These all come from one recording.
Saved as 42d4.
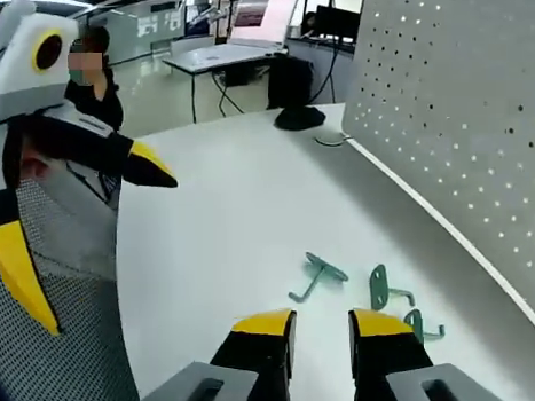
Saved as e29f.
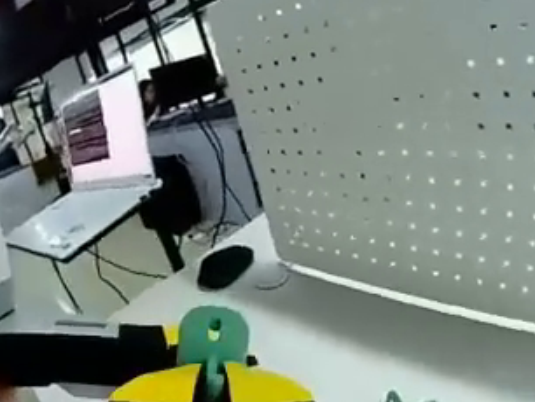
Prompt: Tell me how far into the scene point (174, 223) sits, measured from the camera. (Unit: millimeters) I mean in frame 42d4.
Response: The camera is 264 mm from point (174, 223).

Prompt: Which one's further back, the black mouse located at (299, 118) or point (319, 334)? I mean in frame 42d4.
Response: The black mouse located at (299, 118) lies farther out.

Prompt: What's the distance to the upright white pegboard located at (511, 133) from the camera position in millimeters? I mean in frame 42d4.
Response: Somewhere near 134 mm.

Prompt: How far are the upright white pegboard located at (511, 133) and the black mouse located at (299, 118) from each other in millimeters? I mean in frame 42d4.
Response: ~362 mm

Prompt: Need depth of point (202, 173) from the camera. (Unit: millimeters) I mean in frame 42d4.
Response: It's 334 mm away.

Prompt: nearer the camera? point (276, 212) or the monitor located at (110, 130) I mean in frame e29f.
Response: Point (276, 212) is the nearer one.

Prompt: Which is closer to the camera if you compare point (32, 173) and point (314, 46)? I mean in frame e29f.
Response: The closer one is point (314, 46).

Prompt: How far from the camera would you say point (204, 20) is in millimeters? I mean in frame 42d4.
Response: Depth: 3408 mm.

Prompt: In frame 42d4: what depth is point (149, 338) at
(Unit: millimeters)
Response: Depth: 166 mm.

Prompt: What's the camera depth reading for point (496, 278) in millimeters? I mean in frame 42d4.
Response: It's roughly 175 mm from the lens.

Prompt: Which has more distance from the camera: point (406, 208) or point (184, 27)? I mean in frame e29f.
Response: It's point (184, 27).

